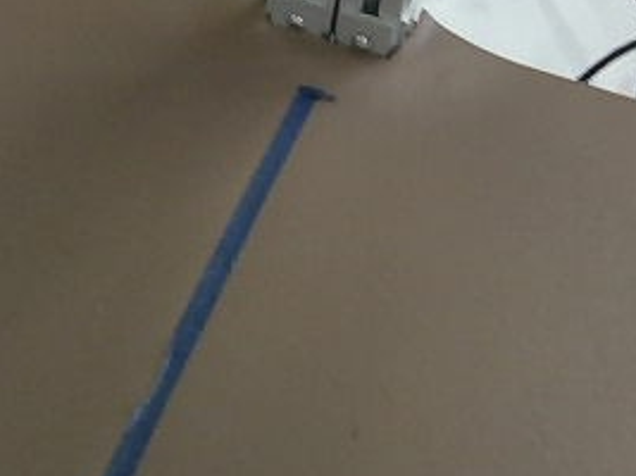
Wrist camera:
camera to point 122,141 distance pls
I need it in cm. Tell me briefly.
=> From where the picture was taken, point 122,141 is about 48.3cm away.
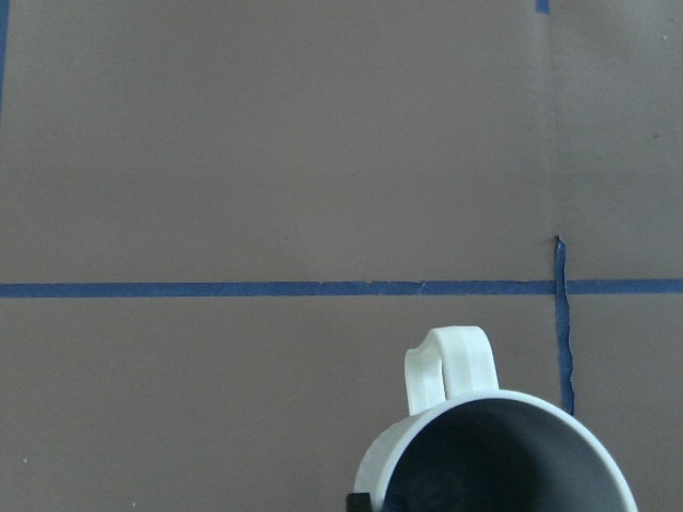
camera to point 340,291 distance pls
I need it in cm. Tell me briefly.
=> From where the picture was taken, point 340,291 is about 34.6cm away.
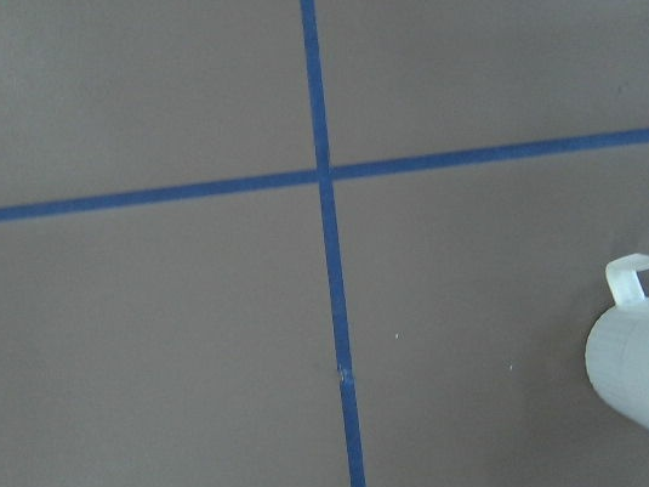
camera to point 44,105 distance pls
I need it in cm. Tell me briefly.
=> From where the picture was taken, point 44,105 is about 40.1cm away.
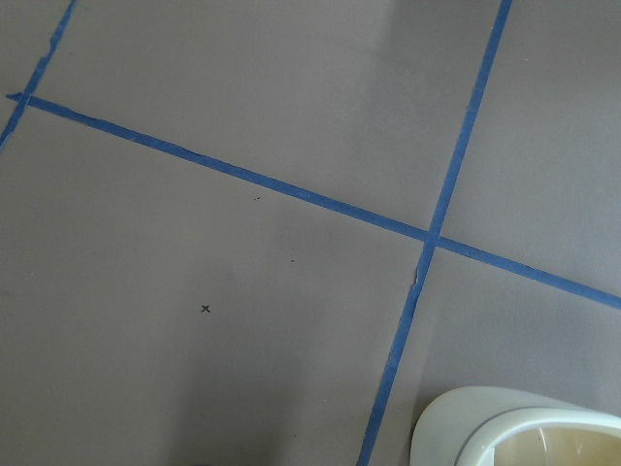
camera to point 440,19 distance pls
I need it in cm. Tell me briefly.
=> From where the picture was taken, point 440,19 is about 44.2cm away.
